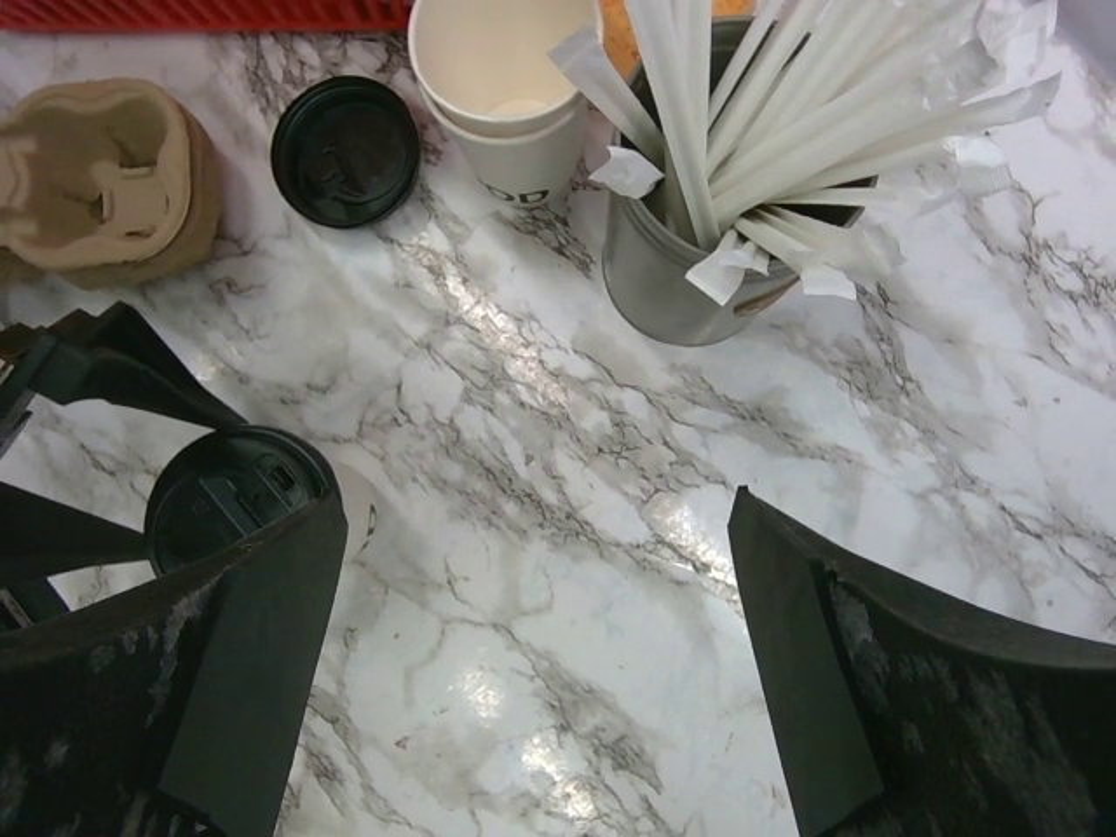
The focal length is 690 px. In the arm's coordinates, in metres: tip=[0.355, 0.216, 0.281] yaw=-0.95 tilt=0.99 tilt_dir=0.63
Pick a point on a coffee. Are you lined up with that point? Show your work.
Coffee: at (218, 497)
Where the gripper would land if it went straight down: (565, 507)
Gap right in the picture: about -0.150 m
Gap up in the picture: about 0.007 m
Picture right, in the arm's axes = (cos(yaw), sin(yaw)) = (cos(-0.95), sin(-0.95)) = (0.582, -0.813)
Picture up, in the arm's axes = (-sin(yaw), cos(yaw)) = (0.813, 0.582)
Move = gap right * picture right + gap up * picture up = -0.150 * (0.582, -0.813) + 0.007 * (0.813, 0.582) = (-0.082, 0.126) m
Target = tip + move = (0.355, 0.216) + (-0.082, 0.126) = (0.273, 0.342) m
Length of the move = sqrt((-0.082)^2 + 0.126^2) = 0.150 m
Lined up (within 0.02 m)? 0.150 >= 0.02, so no
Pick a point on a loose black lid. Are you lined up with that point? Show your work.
Loose black lid: at (344, 152)
Where the gripper would land if it went straight down: (565, 507)
Gap right in the picture: about -0.133 m
Gap up in the picture: about 0.220 m
Picture right, in the arm's axes = (cos(yaw), sin(yaw)) = (cos(-0.95), sin(-0.95)) = (0.582, -0.813)
Picture up, in the arm's axes = (-sin(yaw), cos(yaw)) = (0.813, 0.582)
Move = gap right * picture right + gap up * picture up = -0.133 * (0.582, -0.813) + 0.220 * (0.813, 0.582) = (0.101, 0.236) m
Target = tip + move = (0.355, 0.216) + (0.101, 0.236) = (0.456, 0.452) m
Length of the move = sqrt(0.101^2 + 0.236^2) = 0.257 m
Lined up (within 0.02 m)? 0.257 >= 0.02, so no
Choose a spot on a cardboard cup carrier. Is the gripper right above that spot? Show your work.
Cardboard cup carrier: at (105, 175)
Where the gripper would land if it went straight down: (565, 507)
Gap right in the picture: about -0.273 m
Gap up in the picture: about 0.203 m
Picture right, in the arm's axes = (cos(yaw), sin(yaw)) = (cos(-0.95), sin(-0.95)) = (0.582, -0.813)
Picture up, in the arm's axes = (-sin(yaw), cos(yaw)) = (0.813, 0.582)
Move = gap right * picture right + gap up * picture up = -0.273 * (0.582, -0.813) + 0.203 * (0.813, 0.582) = (0.006, 0.340) m
Target = tip + move = (0.355, 0.216) + (0.006, 0.340) = (0.361, 0.556) m
Length of the move = sqrt(0.006^2 + 0.340^2) = 0.340 m
Lined up (within 0.02 m)? 0.340 >= 0.02, so no
